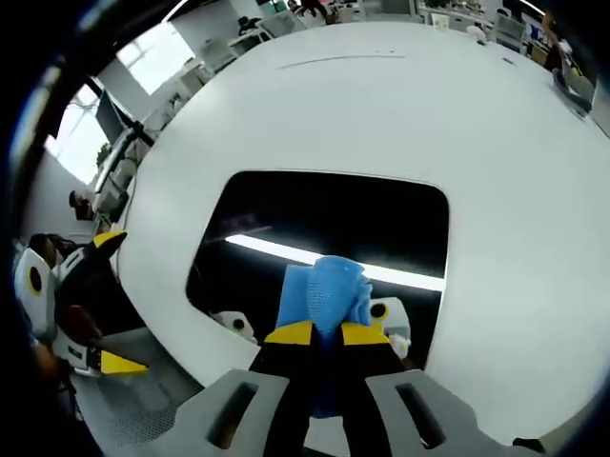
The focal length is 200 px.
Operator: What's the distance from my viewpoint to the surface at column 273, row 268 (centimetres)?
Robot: roughly 15.8 cm
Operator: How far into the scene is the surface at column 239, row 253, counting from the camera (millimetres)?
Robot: roughly 173 mm
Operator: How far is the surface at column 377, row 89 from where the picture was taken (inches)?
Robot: roughly 8.7 in
